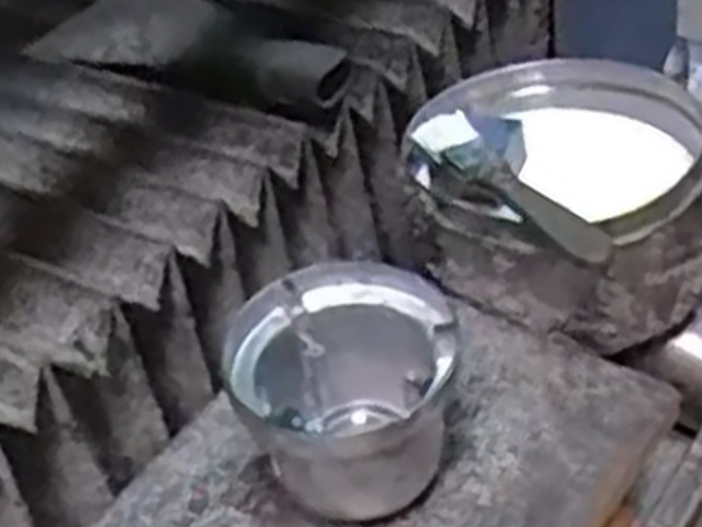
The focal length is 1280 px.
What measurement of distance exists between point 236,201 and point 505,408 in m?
0.154

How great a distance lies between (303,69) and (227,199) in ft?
0.237

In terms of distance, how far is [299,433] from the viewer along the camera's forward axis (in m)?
0.478

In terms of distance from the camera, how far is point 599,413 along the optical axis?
0.561 m

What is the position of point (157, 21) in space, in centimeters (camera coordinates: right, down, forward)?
(-10.4, -13.1, 69.8)

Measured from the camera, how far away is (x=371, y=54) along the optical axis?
638 mm

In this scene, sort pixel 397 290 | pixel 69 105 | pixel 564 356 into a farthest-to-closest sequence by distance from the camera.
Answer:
pixel 69 105
pixel 564 356
pixel 397 290

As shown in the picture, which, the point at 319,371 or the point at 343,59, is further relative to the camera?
the point at 343,59

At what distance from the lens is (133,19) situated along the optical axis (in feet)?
2.313

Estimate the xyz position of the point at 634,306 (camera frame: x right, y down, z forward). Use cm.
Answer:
(13.4, 2.1, 60.1)

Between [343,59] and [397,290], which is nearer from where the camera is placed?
[397,290]

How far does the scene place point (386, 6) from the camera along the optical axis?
68.6 centimetres

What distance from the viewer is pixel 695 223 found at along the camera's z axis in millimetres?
605

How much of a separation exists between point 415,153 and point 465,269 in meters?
0.075

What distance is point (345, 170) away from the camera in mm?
640

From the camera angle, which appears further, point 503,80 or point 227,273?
point 503,80

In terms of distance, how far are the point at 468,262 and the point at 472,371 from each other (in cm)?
5.2

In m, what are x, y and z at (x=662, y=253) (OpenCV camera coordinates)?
(0.145, -0.005, 0.591)

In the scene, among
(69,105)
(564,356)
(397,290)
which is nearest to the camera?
(397,290)

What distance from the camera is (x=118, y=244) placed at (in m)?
0.561

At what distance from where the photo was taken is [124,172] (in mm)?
607

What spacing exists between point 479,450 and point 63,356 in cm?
17.9

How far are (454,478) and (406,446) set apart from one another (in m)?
0.063
